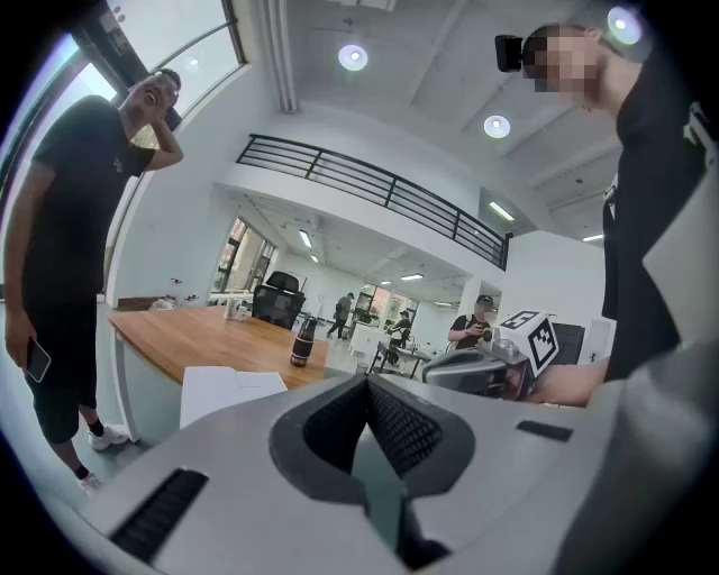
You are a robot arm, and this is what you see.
In this photo, of the point at (330, 268) and the point at (479, 266), the more distant one is the point at (330, 268).
Between the point at (246, 294) and the point at (253, 242), the distance is 6.0 feet.
From the viewpoint of this photo, the point at (285, 158) is 8.7 feet away.
The distance from the camera to the point at (246, 294) is 16.8 feet.
